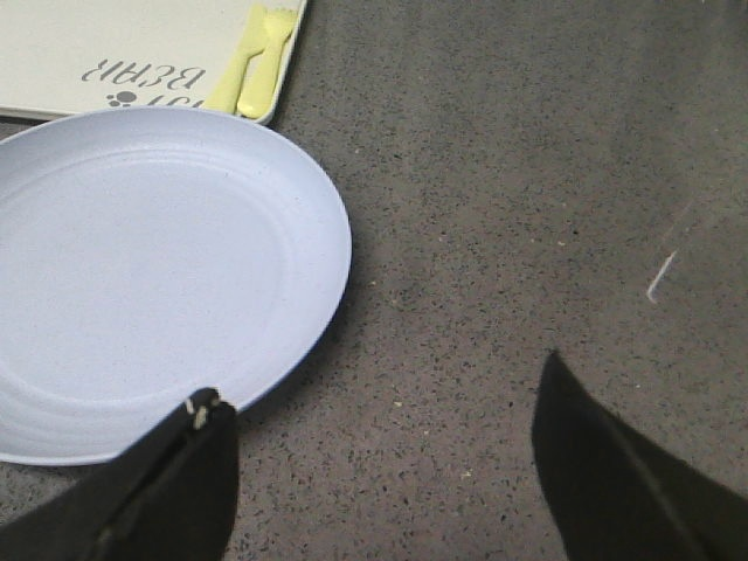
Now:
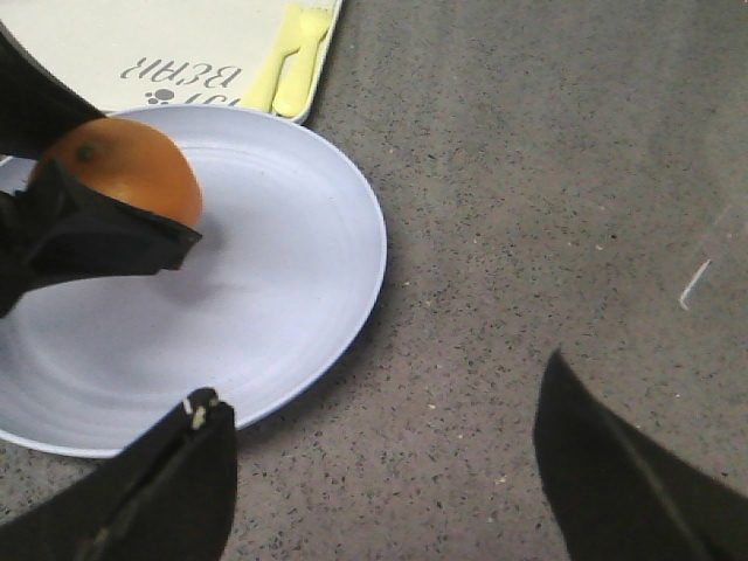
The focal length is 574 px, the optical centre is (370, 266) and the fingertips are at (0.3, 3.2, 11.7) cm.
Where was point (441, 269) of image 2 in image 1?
[407, 267]
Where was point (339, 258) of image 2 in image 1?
[304, 259]
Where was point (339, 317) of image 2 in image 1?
[304, 318]
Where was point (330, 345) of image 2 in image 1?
[295, 346]
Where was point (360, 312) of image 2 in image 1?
[325, 313]
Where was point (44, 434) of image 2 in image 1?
[3, 443]
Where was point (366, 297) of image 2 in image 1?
[331, 297]
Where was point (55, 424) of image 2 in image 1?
[13, 433]
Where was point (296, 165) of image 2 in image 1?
[260, 166]
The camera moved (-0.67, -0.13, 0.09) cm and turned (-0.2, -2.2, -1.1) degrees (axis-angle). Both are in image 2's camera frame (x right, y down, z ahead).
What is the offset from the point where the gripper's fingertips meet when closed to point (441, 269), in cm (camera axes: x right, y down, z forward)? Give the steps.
Same point in image 1: (407, 267)
Lens distortion: small
Without the rotation = (407, 267) rotated by (0.2, 2.2, 1.1) degrees = (429, 266)
Shift in x = 429 - 441 = -12 px
Pixels from centre = 429 - 370 = 59 px
Depth = (focal length * move right - pixels from centre * move ahead) / shift = (574 * (-0.67) - 59 * 0.09) / (-12) = (-384.58 - 5.31) / (-12) = -389.89 / (-12) = 32.5 cm
Right of the camera = (x - centre x) * depth / focal length = (441 - 370) * 32.5 / 574 = 4.0 cm
Down from the camera = (y - centre y) * depth / focal length = (269 - 266) * 32.5 / 574 = 0.2 cm
From the fingertips = (right, down, depth) - fingertips = (4.0, 0.2, 32.5) - (0.3, 3.2, 11.7) = (3.7, -3.0, 20.8) cm
If I closed now, would that point be between the fingertips? no
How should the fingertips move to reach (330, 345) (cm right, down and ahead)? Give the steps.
Same point in image 1: (295, 346)
Lens distortion: small
Without the rotation = (295, 346) rotated by (0.2, 2.2, 1.1) degrees = (316, 342)
Shift in x = 316 - 330 = -14 px
Pixels from centre = 316 - 370 = -54 px
Depth = (focal length * move right - pixels from centre * move ahead) / shift = (574 * (-0.67) - (-54) * 0.09) / (-14) = (-384.58 - (-4.86)) / (-14) = -379.72 / (-14) = 27.1 cm
Right of the camera = (x - centre x) * depth / focal length = (330 - 370) * 27.1 / 574 = -1.9 cm
Down from the camera = (y - centre y) * depth / focal length = (345 - 266) * 27.1 / 574 = 3.7 cm
From the fingertips = (right, down, depth) - fingertips = (-1.9, 3.7, 27.1) - (0.3, 3.2, 11.7) = (-2.2, 0.5, 15.4) cm
If I closed now, would that point be between the fingertips? no
